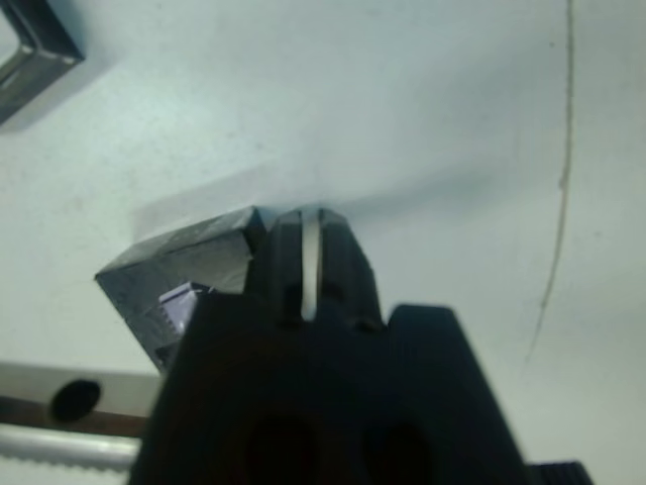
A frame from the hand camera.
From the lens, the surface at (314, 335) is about 51 mm away.
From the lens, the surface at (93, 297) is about 133 mm away.
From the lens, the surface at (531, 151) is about 111 mm away.
